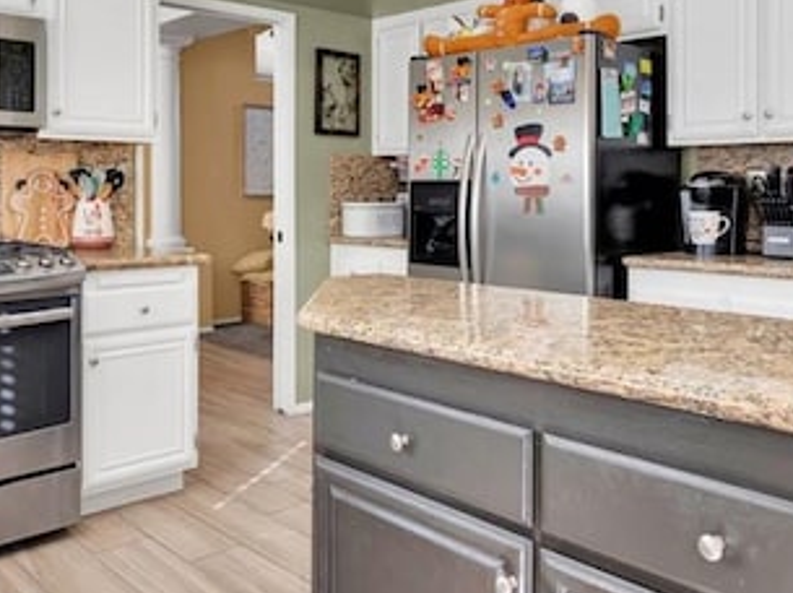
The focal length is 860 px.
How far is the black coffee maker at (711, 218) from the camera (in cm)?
357.6
